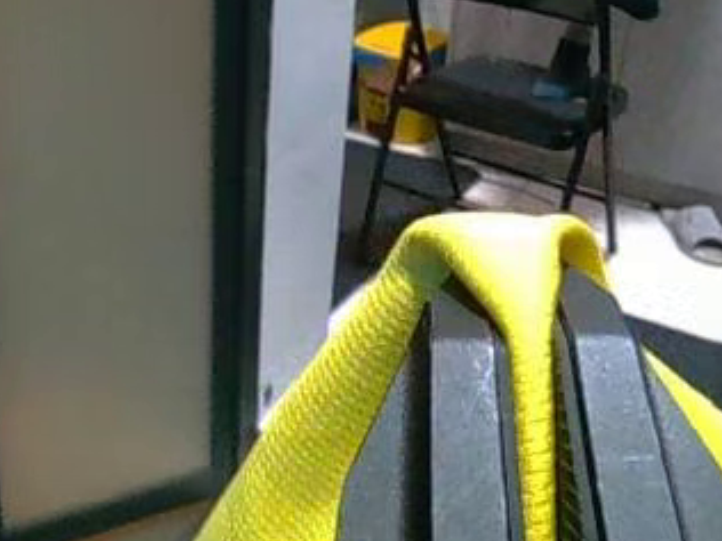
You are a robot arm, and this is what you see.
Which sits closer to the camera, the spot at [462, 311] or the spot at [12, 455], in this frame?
spot at [462, 311]
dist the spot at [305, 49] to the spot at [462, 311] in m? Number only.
1.071
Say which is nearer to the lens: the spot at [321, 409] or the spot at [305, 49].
spot at [321, 409]
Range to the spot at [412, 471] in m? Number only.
0.078
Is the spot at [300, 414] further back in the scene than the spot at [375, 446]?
Yes.
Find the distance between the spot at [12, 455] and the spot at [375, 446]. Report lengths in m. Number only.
1.120
